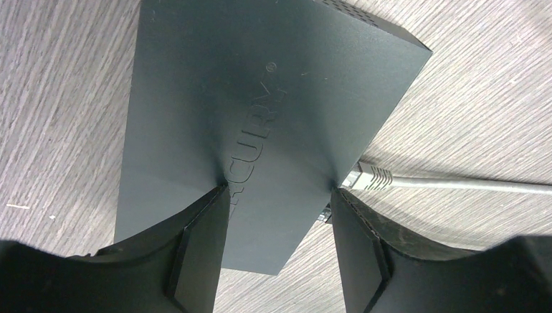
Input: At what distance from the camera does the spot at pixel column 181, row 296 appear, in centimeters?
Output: Roughly 8.0 cm from the viewpoint.
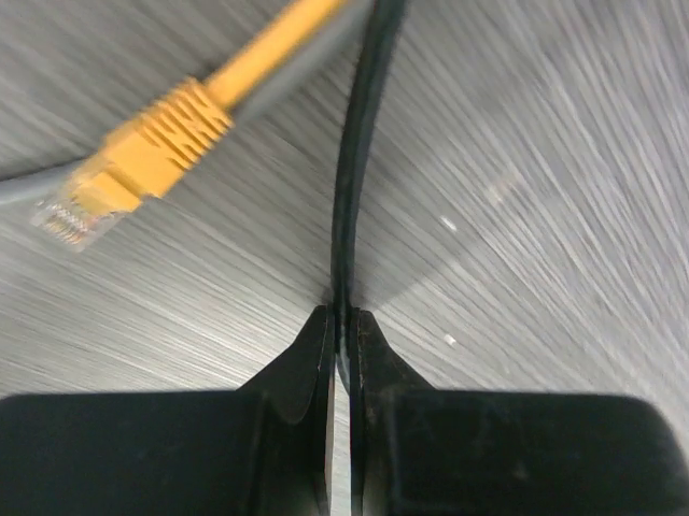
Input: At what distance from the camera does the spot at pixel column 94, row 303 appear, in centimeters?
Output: Roughly 14.0 cm from the viewpoint.
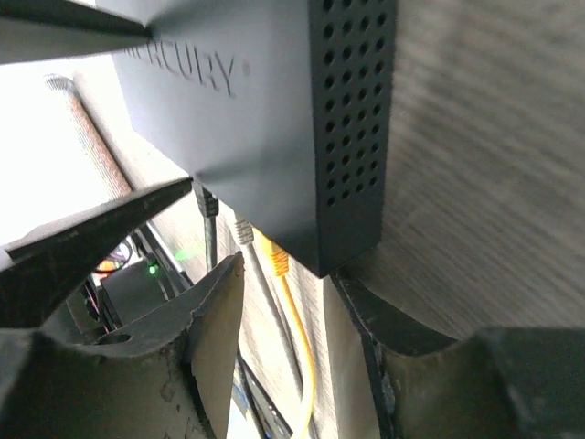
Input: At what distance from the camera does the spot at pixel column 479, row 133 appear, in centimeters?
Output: Roughly 8.3 cm from the viewpoint.
